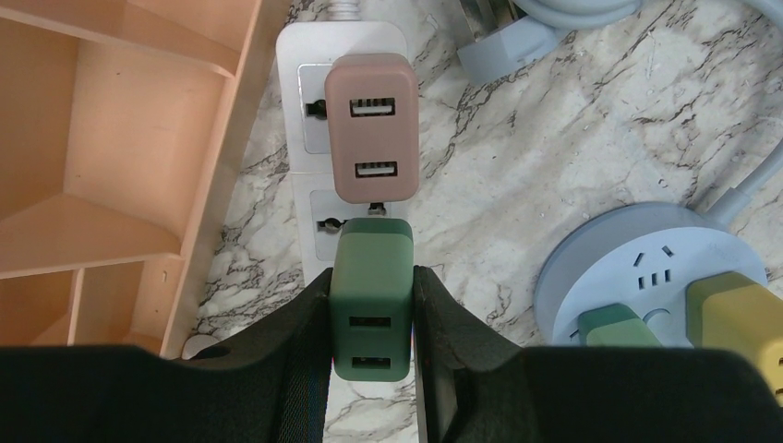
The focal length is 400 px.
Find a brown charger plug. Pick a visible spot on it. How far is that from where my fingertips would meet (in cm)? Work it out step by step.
Where the fingertips would meet: pixel (375, 276), depth ≈ 14.9 cm
Brown charger plug: pixel (370, 87), depth ≈ 10.7 cm
Forward = object depth - fingertip depth = 10.7 - 14.9 = -4.2 cm
Right of the fingertips ≈ 0.1 cm
Down from the fingertips ≈ -5.6 cm
Straight-line distance = sqrt(forward^2 + right^2 + down^2) = sqrt((-4.2)^2 + 0.1^2 + (-5.6)^2) = 7.0 cm
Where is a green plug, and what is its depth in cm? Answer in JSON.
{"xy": [370, 290], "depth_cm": 11.8}
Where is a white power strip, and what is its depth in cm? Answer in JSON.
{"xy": [317, 41], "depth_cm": 14.3}
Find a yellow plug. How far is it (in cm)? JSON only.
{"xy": [735, 309], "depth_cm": 17.1}
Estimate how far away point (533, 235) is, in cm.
21.4
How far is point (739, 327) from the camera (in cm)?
16.6
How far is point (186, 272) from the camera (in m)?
0.172
